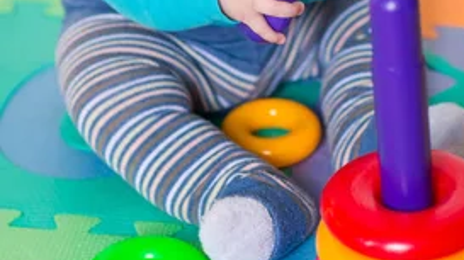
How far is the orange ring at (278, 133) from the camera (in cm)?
159.3
